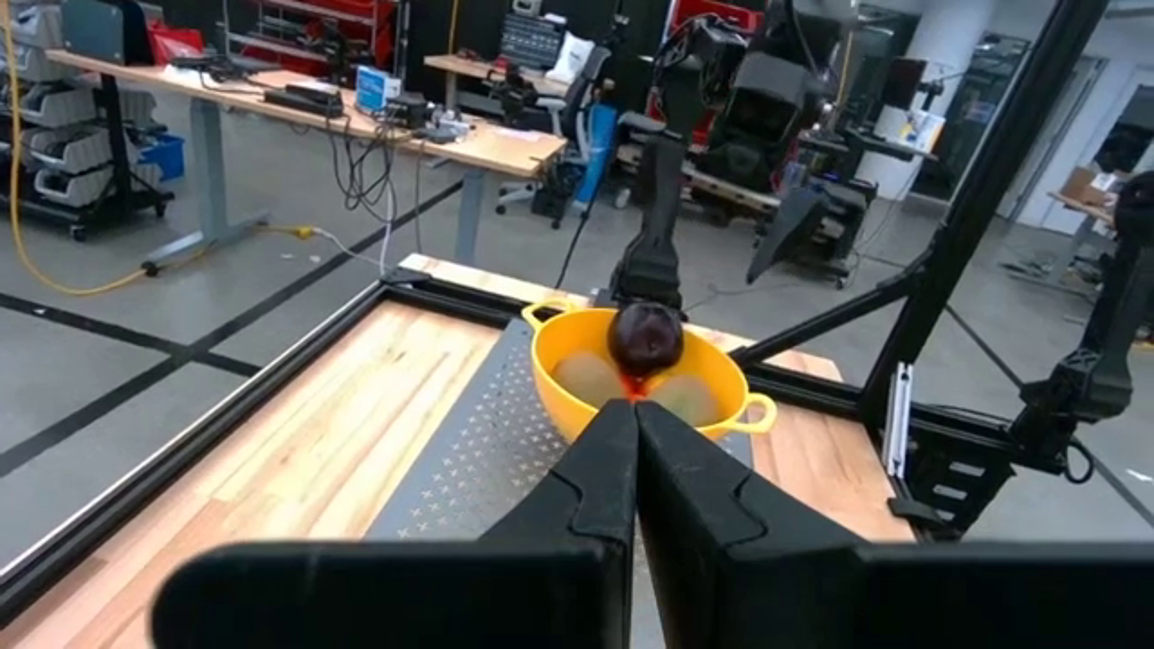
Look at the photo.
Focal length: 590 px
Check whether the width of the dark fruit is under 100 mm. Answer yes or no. yes
